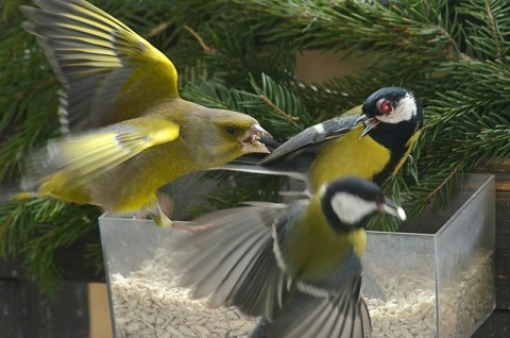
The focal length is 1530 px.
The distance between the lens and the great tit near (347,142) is 30.9 inches.
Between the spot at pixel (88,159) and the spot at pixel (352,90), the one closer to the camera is the spot at pixel (88,159).
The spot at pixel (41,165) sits 25.6 inches from the camera.
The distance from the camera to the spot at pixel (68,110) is 28.6 inches.
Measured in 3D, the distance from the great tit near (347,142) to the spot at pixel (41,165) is 7.6 inches.
